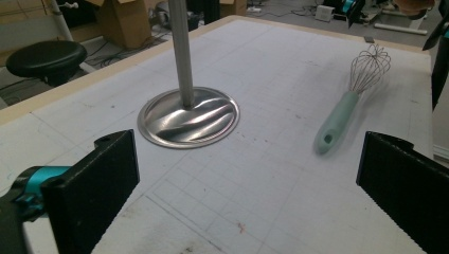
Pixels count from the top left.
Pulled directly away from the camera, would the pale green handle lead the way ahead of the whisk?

No.

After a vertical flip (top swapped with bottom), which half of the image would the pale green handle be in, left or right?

Right.

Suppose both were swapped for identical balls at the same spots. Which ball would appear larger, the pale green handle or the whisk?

The pale green handle.

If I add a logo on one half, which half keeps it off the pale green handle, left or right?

Left.

